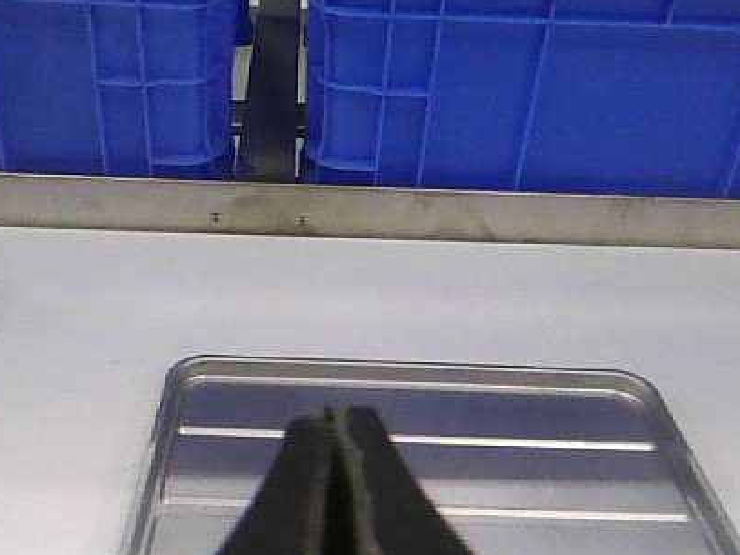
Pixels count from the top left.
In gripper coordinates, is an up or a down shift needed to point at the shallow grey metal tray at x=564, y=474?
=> Down
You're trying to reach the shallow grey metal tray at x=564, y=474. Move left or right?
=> Right
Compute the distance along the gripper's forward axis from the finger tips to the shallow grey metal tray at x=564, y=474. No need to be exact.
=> 23 cm
